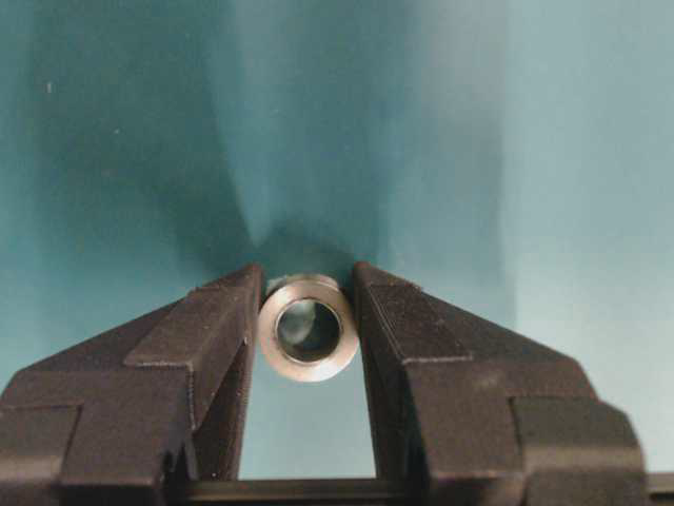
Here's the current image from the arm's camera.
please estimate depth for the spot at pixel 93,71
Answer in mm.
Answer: Approximately 162 mm.
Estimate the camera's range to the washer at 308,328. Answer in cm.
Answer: Approximately 17 cm.
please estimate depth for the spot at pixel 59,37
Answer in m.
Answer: Approximately 0.16 m.
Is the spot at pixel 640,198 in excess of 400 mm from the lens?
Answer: No.
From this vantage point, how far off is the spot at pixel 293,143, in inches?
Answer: Approximately 7 in.
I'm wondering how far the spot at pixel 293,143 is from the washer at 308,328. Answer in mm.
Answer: Approximately 47 mm.
